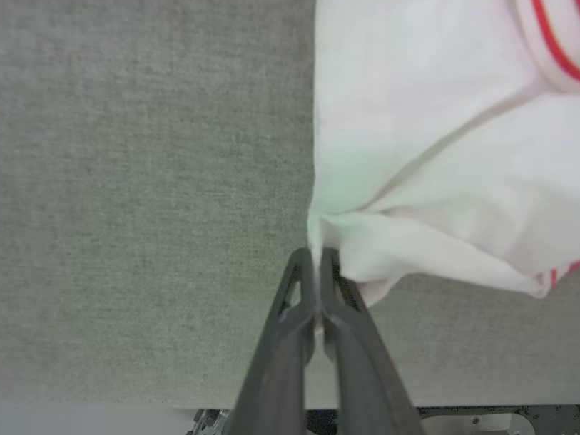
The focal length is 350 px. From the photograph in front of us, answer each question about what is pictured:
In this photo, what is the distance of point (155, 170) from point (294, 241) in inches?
1.90

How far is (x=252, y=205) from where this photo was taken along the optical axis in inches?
4.43

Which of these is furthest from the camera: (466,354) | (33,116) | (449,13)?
(466,354)

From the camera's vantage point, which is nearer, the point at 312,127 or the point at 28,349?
the point at 312,127

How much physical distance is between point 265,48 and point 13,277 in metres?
0.113

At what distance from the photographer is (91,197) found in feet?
0.374

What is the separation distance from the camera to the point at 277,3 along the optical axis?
0.309ft

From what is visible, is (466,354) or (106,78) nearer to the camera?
(106,78)

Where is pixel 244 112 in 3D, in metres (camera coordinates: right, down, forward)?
(-0.013, -0.031, 0.104)

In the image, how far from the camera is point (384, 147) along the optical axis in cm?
9.8

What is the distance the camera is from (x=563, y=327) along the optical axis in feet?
0.405

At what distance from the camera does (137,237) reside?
118mm

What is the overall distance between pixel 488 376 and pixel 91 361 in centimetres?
15.2

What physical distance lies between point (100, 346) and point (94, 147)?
72mm

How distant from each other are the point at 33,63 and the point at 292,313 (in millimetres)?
102

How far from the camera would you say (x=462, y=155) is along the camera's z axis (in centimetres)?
9.6

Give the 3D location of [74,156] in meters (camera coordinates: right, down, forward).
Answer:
(-0.065, -0.018, 0.110)

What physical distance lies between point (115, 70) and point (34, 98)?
2.6 centimetres

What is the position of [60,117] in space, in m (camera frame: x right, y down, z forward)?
(-0.067, -0.030, 0.106)

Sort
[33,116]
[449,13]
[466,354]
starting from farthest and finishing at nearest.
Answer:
[466,354] → [33,116] → [449,13]

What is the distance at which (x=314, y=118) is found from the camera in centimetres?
10.2

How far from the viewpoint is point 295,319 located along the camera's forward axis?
74 mm

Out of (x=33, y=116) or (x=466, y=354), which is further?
(x=466, y=354)
